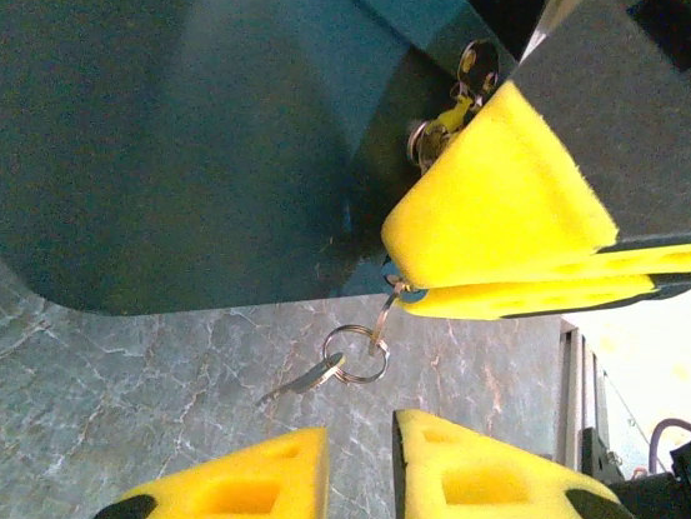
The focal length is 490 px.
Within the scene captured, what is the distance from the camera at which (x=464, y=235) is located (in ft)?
0.291

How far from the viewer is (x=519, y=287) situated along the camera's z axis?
0.353 feet

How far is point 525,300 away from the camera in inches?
4.77

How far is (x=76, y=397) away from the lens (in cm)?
14.1

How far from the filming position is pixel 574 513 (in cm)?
5.8

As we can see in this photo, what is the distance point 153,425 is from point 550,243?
13.1 centimetres

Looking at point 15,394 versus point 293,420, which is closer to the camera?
point 15,394

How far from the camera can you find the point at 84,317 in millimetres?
154

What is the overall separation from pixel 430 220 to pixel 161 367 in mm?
117

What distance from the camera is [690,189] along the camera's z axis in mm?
83

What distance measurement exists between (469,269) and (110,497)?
118mm

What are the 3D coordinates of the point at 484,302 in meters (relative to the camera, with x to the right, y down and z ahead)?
(0.032, 0.010, 0.113)

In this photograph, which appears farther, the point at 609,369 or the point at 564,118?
the point at 609,369

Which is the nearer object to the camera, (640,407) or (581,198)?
(581,198)

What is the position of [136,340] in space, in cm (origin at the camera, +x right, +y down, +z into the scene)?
(-6.9, 2.7, 16.4)

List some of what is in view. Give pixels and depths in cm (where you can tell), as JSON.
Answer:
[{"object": "blue swirl-painted tin", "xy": [211, 118]}, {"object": "key", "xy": [299, 383], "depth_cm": 20.2}, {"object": "split ring", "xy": [362, 358]}, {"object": "metal clasp", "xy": [452, 114], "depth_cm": 11.8}, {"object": "padlock", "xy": [427, 144], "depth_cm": 11.7}]

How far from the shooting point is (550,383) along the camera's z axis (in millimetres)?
476

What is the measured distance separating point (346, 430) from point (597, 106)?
0.579 feet
